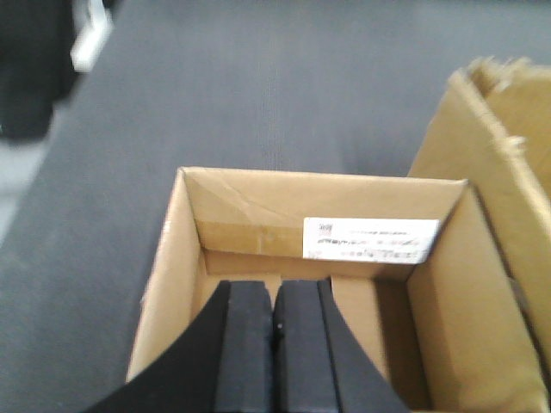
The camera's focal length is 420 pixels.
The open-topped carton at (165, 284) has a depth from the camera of 232 mm.
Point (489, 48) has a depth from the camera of 705 mm.
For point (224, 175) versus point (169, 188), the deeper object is point (169, 188).
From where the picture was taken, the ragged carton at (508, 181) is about 237 mm away.
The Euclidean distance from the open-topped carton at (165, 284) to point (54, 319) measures 170 mm.
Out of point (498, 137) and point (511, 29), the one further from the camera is point (511, 29).
